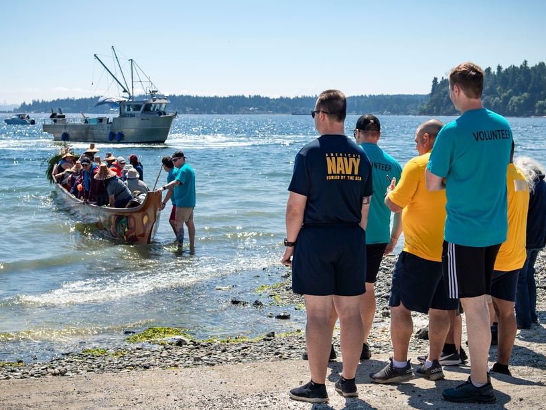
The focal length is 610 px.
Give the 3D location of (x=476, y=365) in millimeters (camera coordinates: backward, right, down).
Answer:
(-3866, 1281, 1008)

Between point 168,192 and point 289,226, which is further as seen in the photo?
point 168,192

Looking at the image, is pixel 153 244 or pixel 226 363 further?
pixel 153 244

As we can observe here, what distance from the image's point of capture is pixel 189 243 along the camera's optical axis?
12.6 meters

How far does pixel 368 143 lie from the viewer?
486 centimetres

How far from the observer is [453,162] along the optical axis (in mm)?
3683

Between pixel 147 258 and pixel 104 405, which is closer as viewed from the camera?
pixel 104 405

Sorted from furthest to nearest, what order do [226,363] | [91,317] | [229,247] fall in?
1. [229,247]
2. [91,317]
3. [226,363]

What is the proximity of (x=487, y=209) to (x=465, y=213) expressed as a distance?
0.13 m

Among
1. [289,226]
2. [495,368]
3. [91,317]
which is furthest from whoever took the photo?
[91,317]

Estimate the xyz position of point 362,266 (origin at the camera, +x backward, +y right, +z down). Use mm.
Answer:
(-3898, 568, 394)

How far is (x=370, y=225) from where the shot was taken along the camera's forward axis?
475 cm

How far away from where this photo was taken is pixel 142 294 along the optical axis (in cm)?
921

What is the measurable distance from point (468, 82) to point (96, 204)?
11.3 metres

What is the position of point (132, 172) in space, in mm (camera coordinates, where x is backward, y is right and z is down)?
(-13363, -3121, -728)

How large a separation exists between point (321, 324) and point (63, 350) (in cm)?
399

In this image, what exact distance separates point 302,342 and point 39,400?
9.58ft

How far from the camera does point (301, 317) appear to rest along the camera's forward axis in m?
7.90

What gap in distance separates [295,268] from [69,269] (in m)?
8.31

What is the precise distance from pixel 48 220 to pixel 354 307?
13.8 m

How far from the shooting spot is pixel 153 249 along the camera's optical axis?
1243cm

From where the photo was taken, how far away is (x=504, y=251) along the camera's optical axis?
14.0ft

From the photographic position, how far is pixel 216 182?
2640 cm
